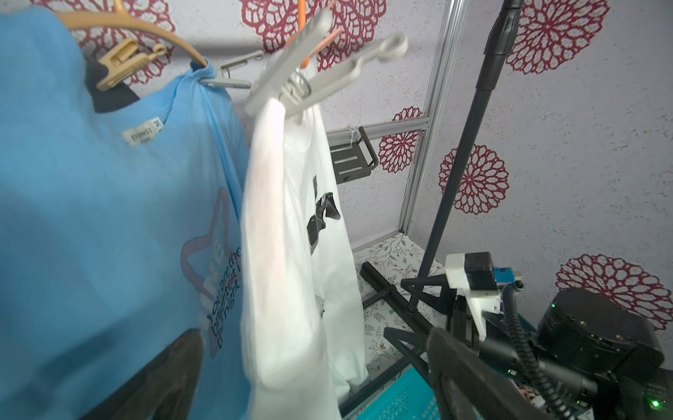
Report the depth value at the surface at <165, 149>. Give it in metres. 0.187 m
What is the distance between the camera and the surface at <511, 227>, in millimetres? 663 mm
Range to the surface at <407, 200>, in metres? 0.921 m
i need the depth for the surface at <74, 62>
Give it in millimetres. 103 mm
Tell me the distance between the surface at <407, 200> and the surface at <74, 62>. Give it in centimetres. 93.3 cm
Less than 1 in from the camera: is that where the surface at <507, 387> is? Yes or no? no
